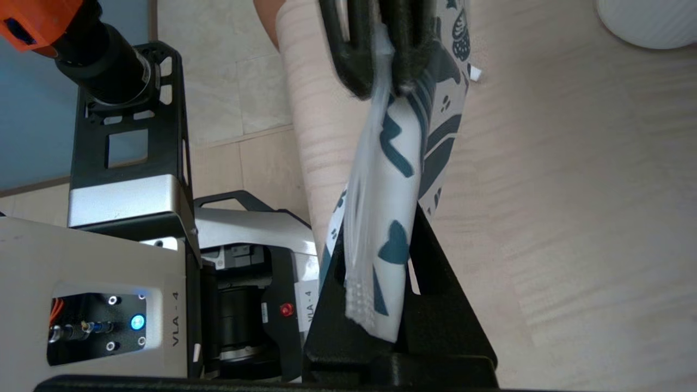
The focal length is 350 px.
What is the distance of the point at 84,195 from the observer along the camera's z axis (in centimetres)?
47.0

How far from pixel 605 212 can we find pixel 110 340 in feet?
1.769

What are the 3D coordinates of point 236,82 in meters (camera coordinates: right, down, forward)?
(-0.477, -0.462, 1.408)

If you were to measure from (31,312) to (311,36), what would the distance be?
0.301 metres

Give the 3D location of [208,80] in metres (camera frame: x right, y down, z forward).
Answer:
(-0.606, -0.481, 1.439)

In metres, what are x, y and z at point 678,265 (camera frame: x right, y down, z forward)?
(0.215, 0.046, 0.233)

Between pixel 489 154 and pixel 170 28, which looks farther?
pixel 170 28

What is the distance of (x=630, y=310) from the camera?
227mm

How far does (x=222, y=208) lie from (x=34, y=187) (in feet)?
3.152

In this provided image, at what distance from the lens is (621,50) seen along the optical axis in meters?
0.292

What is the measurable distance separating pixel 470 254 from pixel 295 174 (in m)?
1.017

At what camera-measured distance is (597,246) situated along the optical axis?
24.2cm

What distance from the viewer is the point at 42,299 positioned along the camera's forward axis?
0.797 feet

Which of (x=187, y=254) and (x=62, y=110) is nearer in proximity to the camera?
(x=187, y=254)

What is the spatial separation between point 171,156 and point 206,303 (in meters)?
0.216

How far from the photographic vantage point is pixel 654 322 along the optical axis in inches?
8.77

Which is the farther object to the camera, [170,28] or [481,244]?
[170,28]

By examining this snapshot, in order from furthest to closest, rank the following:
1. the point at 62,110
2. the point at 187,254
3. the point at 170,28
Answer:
the point at 170,28, the point at 62,110, the point at 187,254

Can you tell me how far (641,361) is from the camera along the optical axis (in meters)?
0.216

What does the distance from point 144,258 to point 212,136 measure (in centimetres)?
106.1

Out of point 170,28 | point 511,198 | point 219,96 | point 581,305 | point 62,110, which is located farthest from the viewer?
point 170,28

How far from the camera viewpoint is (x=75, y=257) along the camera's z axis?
0.278 m

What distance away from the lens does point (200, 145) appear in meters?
1.332
